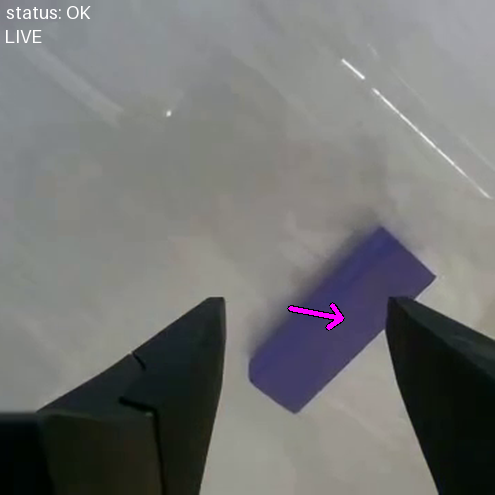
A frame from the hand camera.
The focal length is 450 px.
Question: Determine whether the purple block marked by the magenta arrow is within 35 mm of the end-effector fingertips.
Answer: No.

